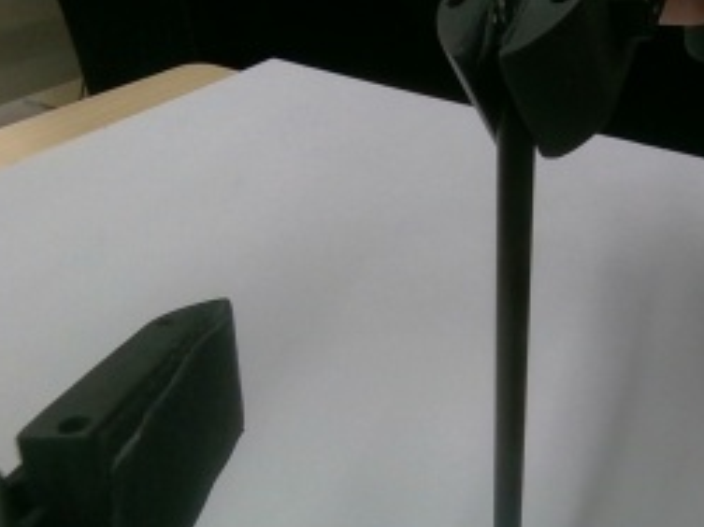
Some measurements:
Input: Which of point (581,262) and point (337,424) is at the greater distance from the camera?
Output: point (581,262)
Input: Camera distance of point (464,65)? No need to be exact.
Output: 89 mm
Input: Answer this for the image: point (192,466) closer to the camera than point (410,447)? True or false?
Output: true
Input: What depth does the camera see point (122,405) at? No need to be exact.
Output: 66 mm
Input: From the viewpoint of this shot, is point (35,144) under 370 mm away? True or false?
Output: false
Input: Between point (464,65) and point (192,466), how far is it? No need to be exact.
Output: 67 mm
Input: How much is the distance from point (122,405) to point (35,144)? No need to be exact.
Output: 494 mm
